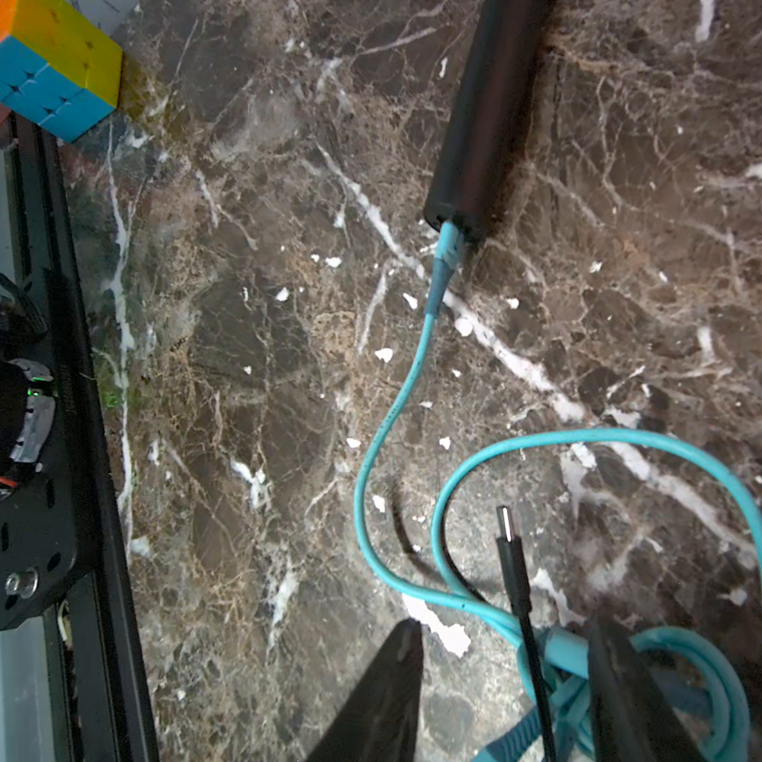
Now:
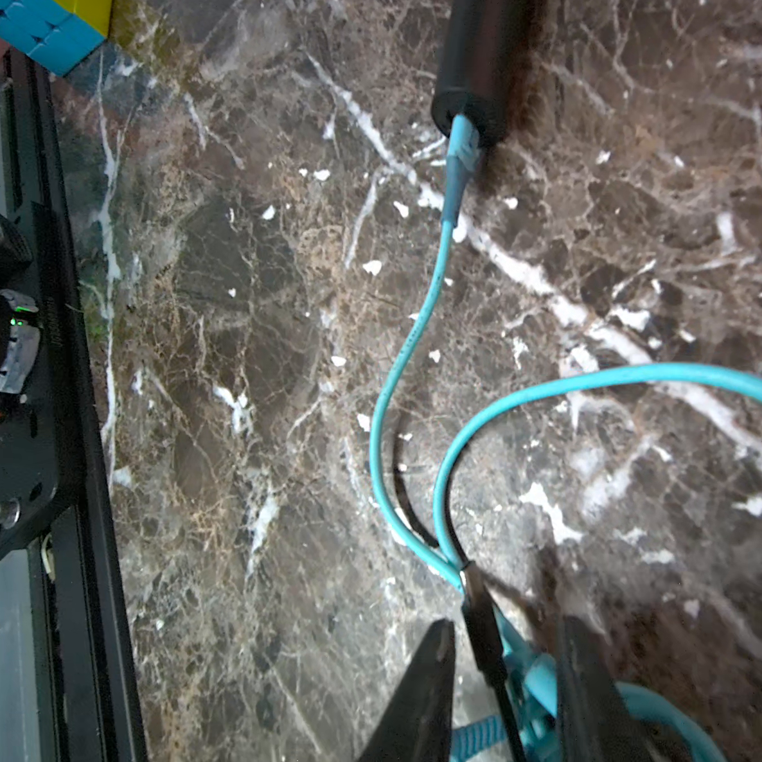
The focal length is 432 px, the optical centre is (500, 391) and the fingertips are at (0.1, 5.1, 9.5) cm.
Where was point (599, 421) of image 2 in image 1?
[598, 512]
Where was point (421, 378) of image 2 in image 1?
[433, 463]
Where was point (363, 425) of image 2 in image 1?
[379, 505]
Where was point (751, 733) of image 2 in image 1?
out of view
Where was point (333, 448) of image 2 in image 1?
[350, 527]
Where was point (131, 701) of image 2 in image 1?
out of view
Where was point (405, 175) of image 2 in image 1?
[413, 268]
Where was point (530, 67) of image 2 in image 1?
[527, 177]
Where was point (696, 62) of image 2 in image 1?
[675, 186]
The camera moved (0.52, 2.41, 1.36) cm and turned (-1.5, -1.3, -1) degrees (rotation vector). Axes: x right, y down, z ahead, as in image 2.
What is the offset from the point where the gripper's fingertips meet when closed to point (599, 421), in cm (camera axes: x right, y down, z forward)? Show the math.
Match in image 1: (598, 512)
Lens distortion: small, but non-square pixels can throw off triangulation
Depth by eye ~ 11.9 cm
Right of the camera = (x - centre x) * depth / focal length = (599 - 500) * 11.9 / 432 = 2.7 cm
Down from the camera = (y - centre y) * depth / focal length = (421 - 391) * 11.9 / 432 = 0.8 cm
From the fingertips = (right, down, depth) - fingertips = (2.7, 0.8, 11.9) - (0.1, 5.1, 9.5) = (2.6, -4.3, 2.4) cm
Between the fingers? no
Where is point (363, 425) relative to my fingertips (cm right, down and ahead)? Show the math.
Match in image 1: (379, 505)
Lens distortion: small, but non-square pixels can throw off triangulation
Depth by eye ~ 15.0 cm
Right of the camera = (x - centre x) * depth / focal length = (363 - 500) * 15.0 / 432 = -4.8 cm
Down from the camera = (y - centre y) * depth / focal length = (425 - 391) * 15.0 / 432 = 1.2 cm
From the fingertips = (right, down, depth) - fingertips = (-4.8, 1.2, 15.0) - (0.1, 5.1, 9.5) = (-4.9, -3.9, 5.5) cm
Between the fingers? no
